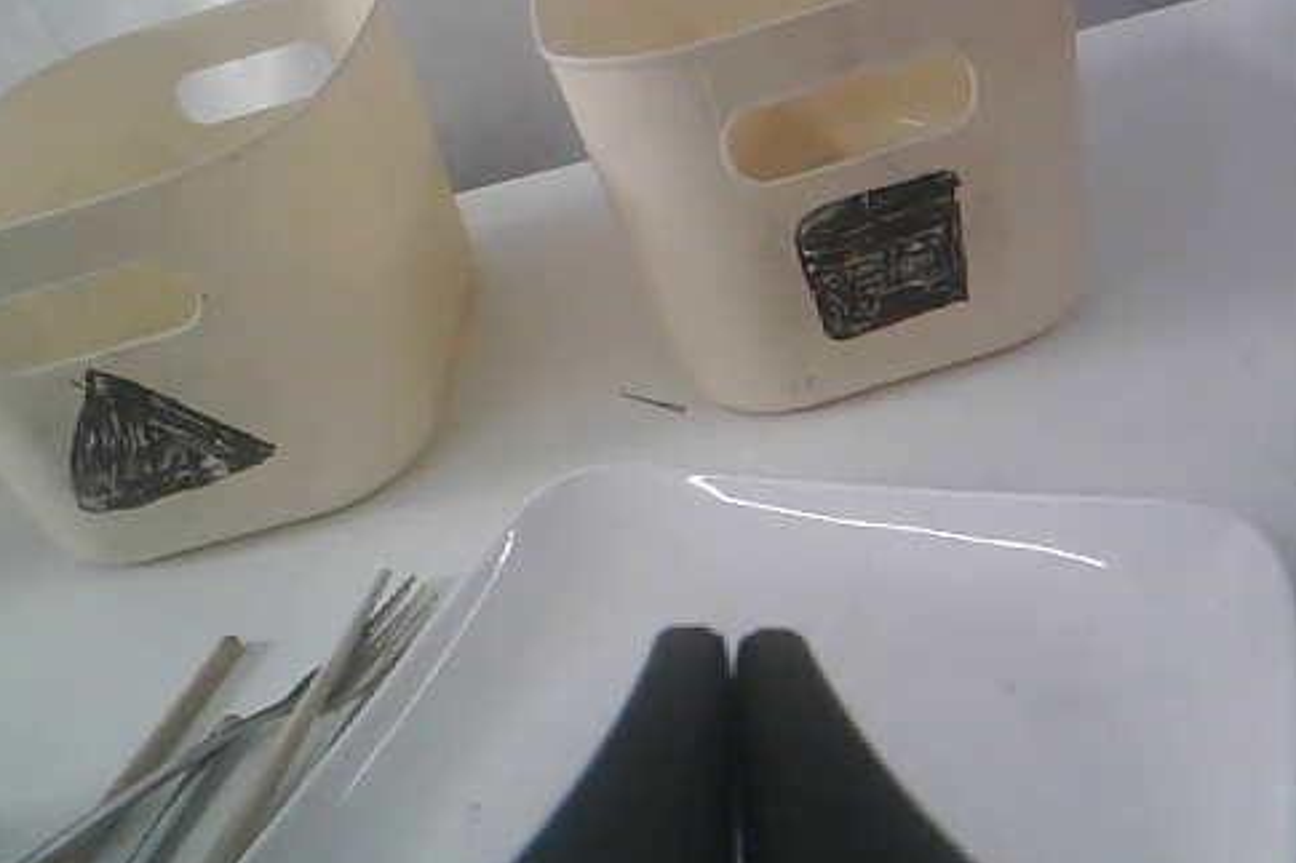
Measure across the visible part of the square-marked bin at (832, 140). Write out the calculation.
True size ≈ 13.6 cm
Opposite edges: (605, 185), (1072, 41)
Size in pixels = √((1072 − 605)² + (185 − 41)²) = 489 px
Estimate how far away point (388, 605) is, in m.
0.39
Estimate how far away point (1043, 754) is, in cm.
28.1
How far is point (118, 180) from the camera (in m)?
0.61
